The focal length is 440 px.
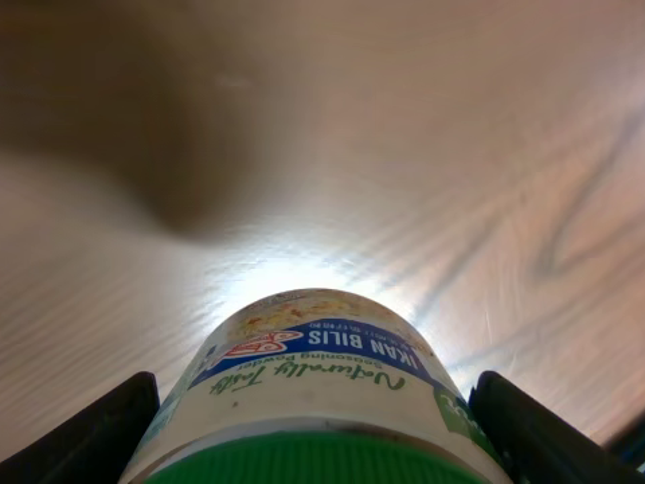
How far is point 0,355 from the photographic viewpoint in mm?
177

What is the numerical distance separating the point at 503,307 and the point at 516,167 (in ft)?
0.253

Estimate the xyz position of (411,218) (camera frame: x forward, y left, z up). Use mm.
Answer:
(215, -44, 12)

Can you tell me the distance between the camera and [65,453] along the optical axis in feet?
0.198

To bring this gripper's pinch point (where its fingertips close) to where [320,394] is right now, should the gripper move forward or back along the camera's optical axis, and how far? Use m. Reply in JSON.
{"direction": "back", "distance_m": 0.029}

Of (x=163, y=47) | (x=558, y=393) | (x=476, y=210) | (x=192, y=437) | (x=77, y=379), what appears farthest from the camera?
(x=558, y=393)

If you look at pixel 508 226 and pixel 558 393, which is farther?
pixel 558 393

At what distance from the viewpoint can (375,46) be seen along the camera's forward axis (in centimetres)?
18.9

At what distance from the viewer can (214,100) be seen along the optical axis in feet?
0.579

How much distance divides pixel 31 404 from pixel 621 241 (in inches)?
12.53

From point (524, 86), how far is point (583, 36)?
0.040m

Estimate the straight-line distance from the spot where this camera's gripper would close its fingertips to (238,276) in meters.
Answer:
0.110

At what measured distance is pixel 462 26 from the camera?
0.649 feet

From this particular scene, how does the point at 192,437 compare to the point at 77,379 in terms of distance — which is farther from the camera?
the point at 77,379

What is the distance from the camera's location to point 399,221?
0.700ft

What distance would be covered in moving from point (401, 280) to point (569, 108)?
123mm

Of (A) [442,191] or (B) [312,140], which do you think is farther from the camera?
(A) [442,191]

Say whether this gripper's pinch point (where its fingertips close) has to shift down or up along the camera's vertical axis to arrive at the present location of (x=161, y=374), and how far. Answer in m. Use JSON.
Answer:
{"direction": "down", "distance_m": 0.027}

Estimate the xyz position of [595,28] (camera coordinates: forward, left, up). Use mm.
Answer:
(217, -136, 106)

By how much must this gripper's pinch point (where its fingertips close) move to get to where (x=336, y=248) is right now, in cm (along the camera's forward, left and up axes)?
(11.2, -0.9, 3.1)

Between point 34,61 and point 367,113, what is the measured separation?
13.2 centimetres

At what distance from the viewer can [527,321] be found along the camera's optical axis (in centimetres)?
25.2

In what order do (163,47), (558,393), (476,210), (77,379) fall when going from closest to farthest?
(163,47) → (77,379) → (476,210) → (558,393)

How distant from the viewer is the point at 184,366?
20.1 centimetres

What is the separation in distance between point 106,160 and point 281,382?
140 mm

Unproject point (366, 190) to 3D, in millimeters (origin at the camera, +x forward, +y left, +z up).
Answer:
(205, -20, 24)

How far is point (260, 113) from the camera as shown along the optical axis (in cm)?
18.3
